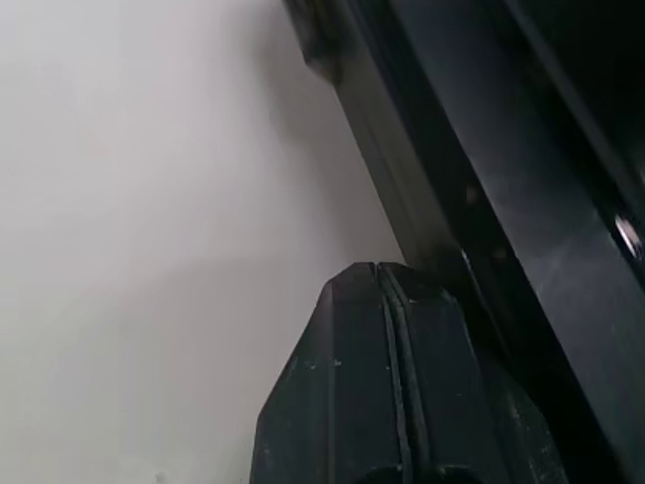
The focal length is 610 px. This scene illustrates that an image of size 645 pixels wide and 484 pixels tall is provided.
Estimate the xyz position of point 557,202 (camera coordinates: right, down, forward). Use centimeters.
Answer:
(2.9, -0.5, 7.6)

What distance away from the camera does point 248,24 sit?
128 millimetres

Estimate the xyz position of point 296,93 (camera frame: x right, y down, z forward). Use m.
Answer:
(-0.005, -0.030, 0.122)

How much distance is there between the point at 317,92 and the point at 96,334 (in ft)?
0.203

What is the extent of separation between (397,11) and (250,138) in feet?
0.133

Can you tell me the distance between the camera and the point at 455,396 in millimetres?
65

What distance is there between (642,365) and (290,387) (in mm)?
39

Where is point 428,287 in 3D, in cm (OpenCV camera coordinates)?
(1.4, 0.6, 8.4)

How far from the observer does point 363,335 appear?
0.237ft

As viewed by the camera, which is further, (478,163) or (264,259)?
(264,259)

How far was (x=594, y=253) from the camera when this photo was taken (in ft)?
0.240

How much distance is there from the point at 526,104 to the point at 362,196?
0.040 meters

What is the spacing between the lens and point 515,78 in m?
0.083

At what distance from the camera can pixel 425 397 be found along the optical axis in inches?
2.54

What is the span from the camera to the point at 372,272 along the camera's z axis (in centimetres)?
8.8

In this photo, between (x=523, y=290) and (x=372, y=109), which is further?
(x=372, y=109)

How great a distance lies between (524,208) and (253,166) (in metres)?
0.056

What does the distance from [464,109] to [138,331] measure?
62 mm

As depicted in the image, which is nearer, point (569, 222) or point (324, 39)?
point (569, 222)

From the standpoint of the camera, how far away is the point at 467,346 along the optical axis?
7.2cm

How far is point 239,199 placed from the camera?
0.371 ft
